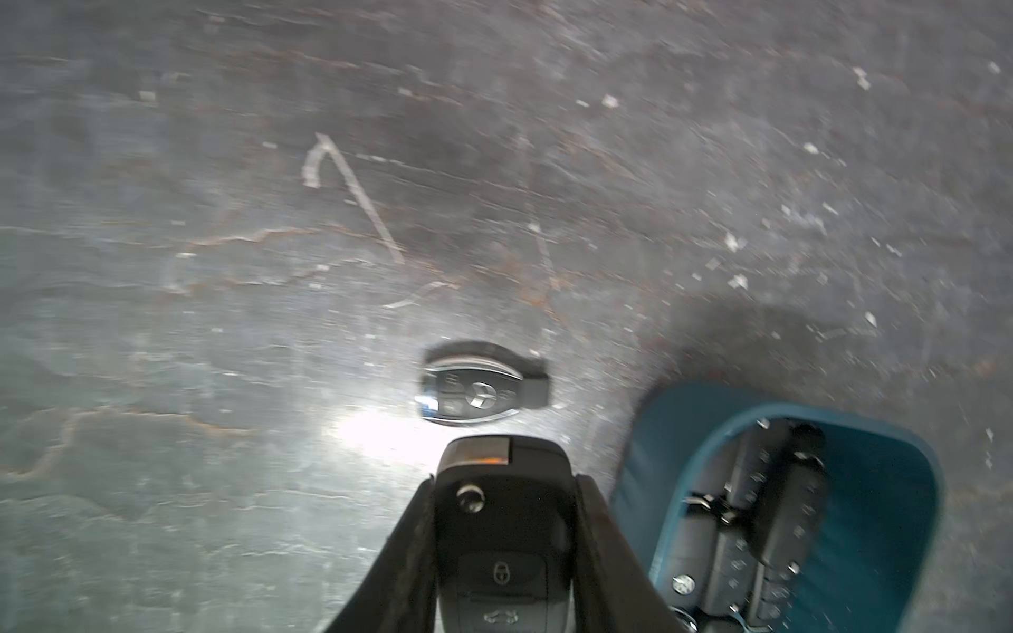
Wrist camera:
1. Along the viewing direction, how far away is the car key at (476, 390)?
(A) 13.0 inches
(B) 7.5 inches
B
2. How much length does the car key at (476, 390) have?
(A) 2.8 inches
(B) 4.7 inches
A
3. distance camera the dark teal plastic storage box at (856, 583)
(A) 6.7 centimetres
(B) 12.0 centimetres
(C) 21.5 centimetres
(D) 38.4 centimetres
C
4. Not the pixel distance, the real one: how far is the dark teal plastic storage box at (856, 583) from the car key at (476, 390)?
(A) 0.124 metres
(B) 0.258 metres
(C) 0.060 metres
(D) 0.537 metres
B
